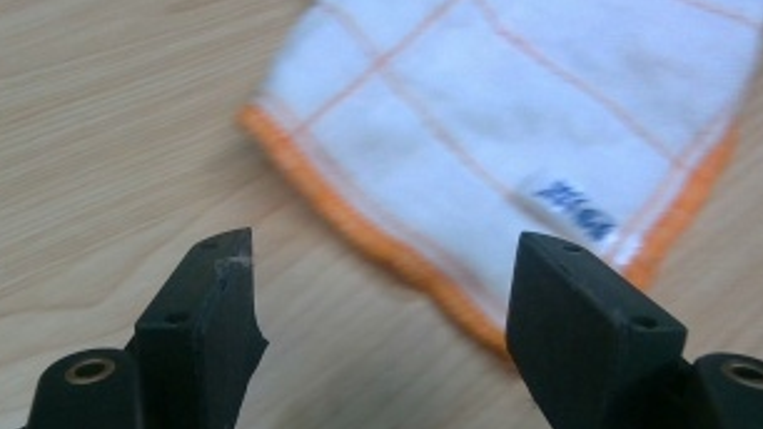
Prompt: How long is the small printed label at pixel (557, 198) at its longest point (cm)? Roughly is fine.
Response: It's 3 cm long.

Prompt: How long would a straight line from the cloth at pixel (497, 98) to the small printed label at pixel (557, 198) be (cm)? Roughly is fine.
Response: My estimate is 4 cm.

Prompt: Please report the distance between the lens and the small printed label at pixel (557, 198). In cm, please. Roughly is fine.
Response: Looks like 15 cm.

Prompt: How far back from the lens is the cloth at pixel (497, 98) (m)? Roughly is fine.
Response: I'd estimate 0.16 m.

